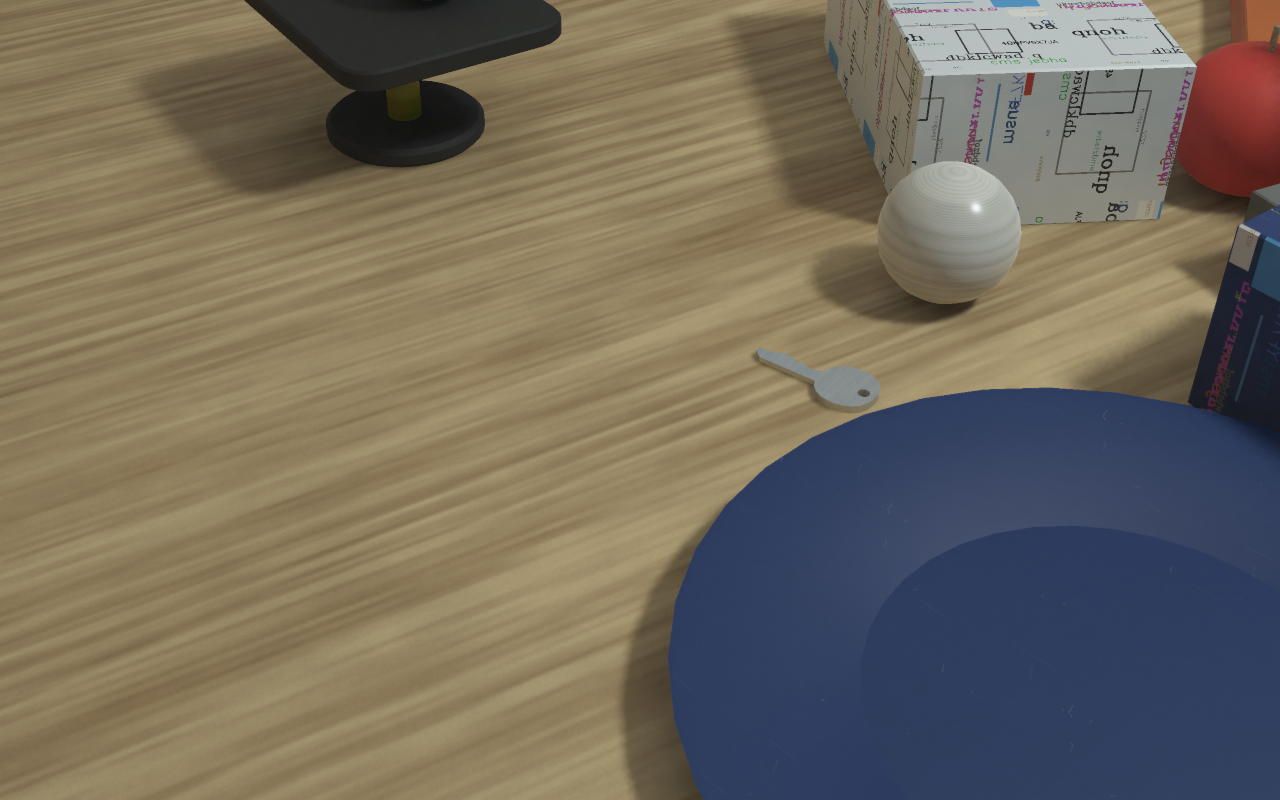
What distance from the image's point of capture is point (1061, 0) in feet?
1.97

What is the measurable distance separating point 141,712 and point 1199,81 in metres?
0.43

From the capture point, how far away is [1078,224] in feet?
1.95

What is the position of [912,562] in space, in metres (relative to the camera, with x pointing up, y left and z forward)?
(-0.046, -0.077, 0.441)

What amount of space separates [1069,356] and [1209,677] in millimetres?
147

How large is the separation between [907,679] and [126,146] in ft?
1.31

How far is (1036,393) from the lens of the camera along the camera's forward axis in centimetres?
48.4

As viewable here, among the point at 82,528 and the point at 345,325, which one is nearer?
the point at 82,528

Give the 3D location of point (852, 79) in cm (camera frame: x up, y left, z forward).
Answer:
(13.5, -9.0, 66.1)

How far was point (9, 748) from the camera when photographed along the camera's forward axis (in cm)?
39.2

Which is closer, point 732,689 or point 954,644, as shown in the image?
point 732,689

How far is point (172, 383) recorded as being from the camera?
51.1cm

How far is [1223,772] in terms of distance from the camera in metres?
0.39

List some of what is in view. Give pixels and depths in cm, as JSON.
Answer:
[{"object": "key", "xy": [830, 382], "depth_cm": 51.0}, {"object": "ball", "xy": [949, 232], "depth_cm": 51.9}]

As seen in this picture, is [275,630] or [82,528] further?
[82,528]

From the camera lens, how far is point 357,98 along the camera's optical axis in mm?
653

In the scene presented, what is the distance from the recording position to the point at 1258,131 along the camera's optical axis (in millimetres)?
575

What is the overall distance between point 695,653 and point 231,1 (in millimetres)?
480
